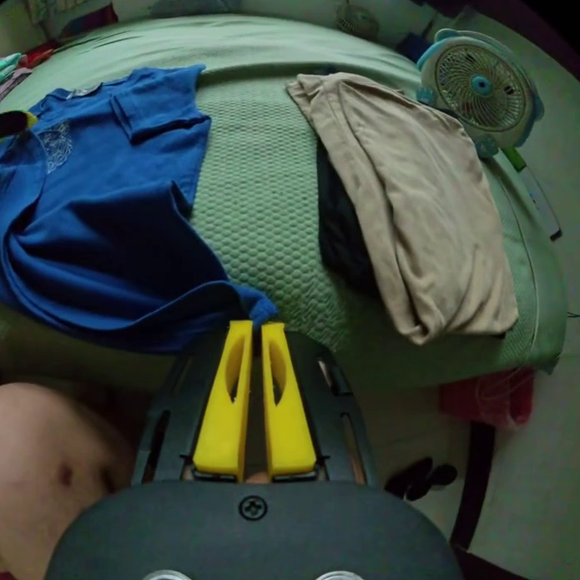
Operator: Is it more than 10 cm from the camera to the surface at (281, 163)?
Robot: Yes
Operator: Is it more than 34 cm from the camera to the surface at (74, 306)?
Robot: No
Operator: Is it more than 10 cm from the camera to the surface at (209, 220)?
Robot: Yes
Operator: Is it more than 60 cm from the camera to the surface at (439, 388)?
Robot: Yes
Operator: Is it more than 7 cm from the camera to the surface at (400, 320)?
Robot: Yes
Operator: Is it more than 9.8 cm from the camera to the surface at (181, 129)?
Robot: Yes
